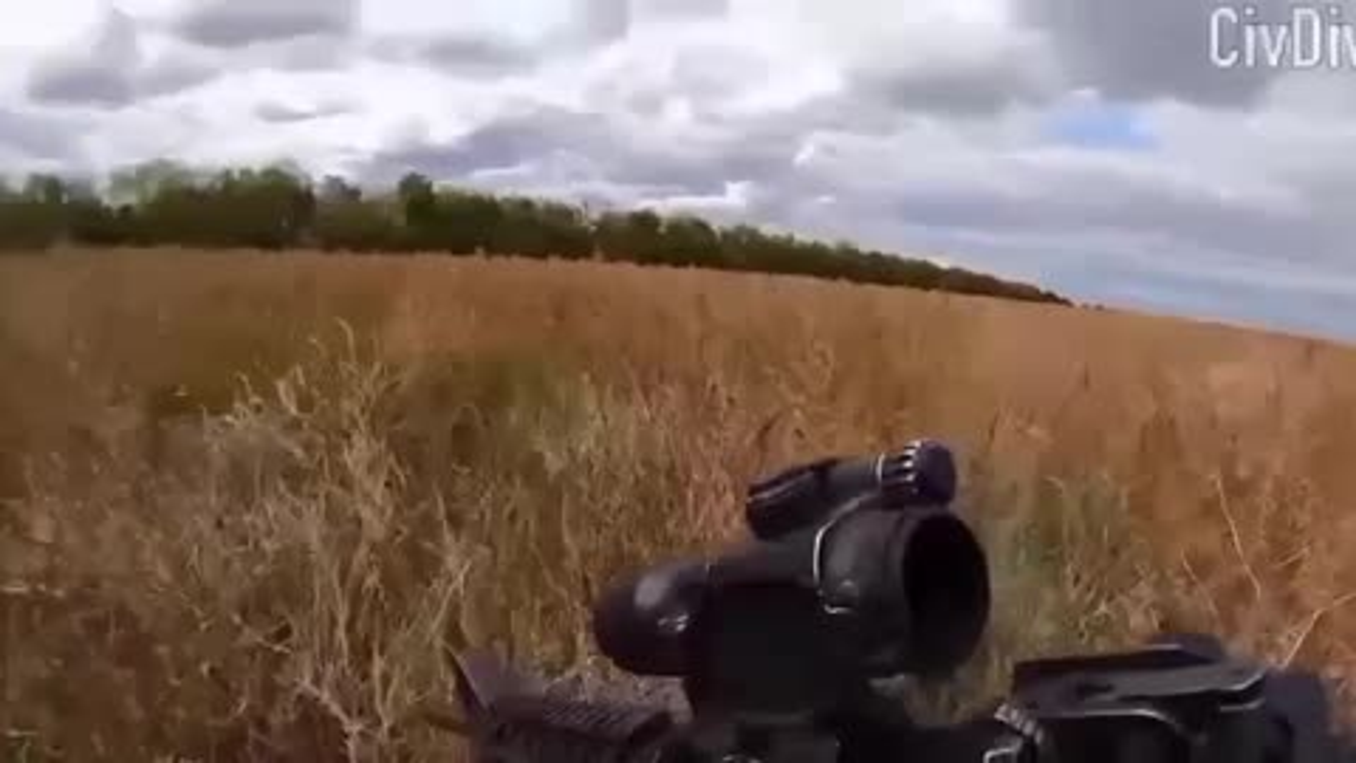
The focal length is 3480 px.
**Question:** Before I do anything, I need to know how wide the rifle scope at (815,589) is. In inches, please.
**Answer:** About 2.5 inches

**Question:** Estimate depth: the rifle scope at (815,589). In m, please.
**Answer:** About 0.951 meters

